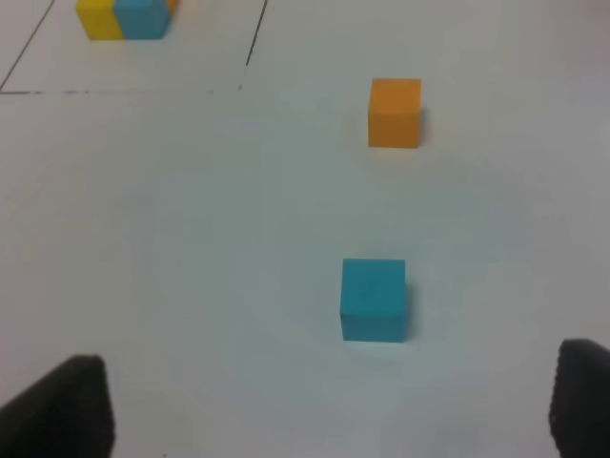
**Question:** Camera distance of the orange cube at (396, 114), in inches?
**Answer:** About 18.0 inches

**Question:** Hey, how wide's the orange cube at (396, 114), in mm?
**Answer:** About 40 millimetres

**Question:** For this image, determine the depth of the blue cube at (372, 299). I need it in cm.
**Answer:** About 35.8 centimetres

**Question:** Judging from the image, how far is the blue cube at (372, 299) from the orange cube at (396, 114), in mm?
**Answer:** About 170 millimetres

